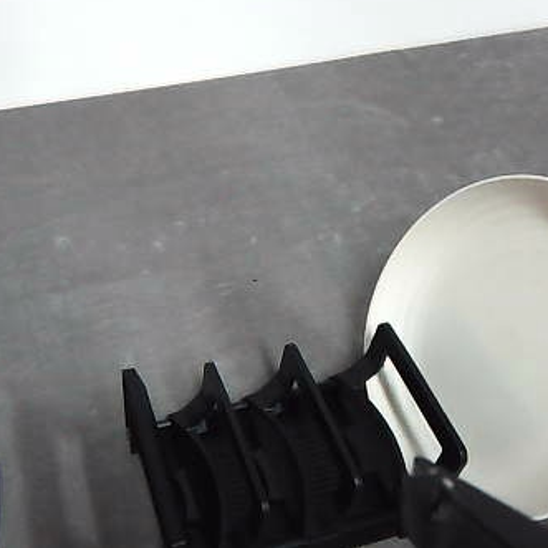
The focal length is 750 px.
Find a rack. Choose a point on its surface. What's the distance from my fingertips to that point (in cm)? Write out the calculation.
Where the fingertips would meet: at (204, 485), depth: about 13.3 cm
Rack: at (275, 467), depth: about 48.7 cm
Forward = object depth - fingertip depth = 48.7 - 13.3 = 35.4 cm
Right of the fingertips: about 4.6 cm
Down from the fingertips: about 6.0 cm
Distance = sqrt(forward^2 + right^2 + down^2) = sqrt(35.4^2 + 4.6^2 + 6.0^2) = 36.2 cm
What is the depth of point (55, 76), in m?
0.765
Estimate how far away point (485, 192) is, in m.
0.455
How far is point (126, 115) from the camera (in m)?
0.771
